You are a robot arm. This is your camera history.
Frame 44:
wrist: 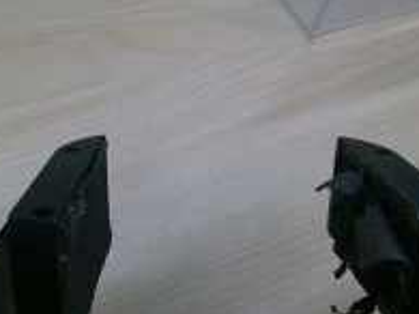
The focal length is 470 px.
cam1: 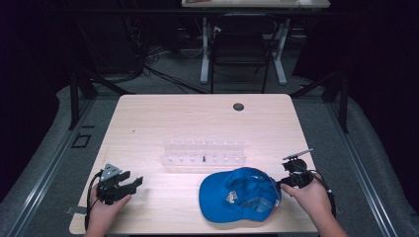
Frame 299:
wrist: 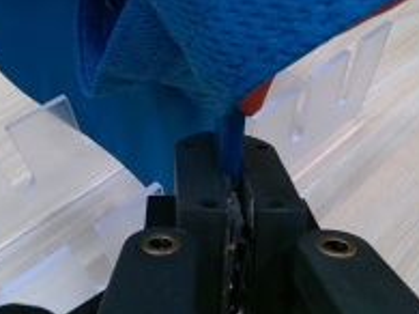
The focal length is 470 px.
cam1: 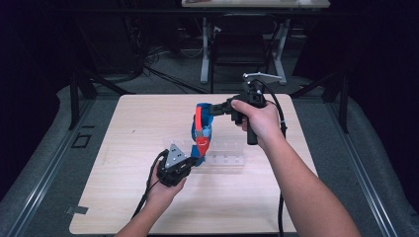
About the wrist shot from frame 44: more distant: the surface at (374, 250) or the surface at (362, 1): The surface at (362, 1)
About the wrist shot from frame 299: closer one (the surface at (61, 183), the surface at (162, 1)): The surface at (162, 1)
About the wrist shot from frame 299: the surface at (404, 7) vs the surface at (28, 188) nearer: The surface at (28, 188)
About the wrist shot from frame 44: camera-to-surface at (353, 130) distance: 16.3 centimetres
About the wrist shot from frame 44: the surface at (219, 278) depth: 12.8 centimetres
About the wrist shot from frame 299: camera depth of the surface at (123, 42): 10.3 centimetres
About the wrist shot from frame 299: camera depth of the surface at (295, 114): 22.2 centimetres
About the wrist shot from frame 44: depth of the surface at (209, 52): 17.3 centimetres
